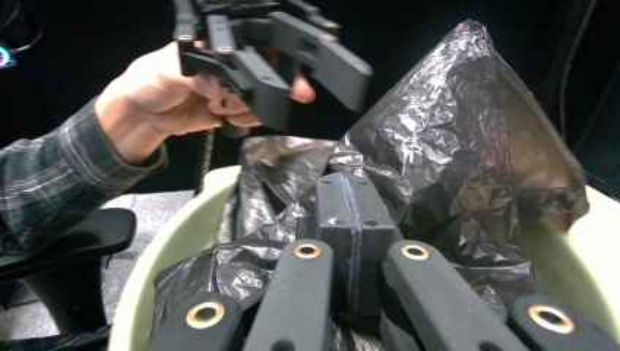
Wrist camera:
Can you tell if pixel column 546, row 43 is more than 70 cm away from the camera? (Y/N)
Y
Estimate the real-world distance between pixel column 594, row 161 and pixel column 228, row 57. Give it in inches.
70 in
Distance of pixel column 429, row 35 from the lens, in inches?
47 in
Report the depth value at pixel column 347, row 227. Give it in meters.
0.08 m
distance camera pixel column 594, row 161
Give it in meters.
1.39 m
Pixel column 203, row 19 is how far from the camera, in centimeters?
19 cm
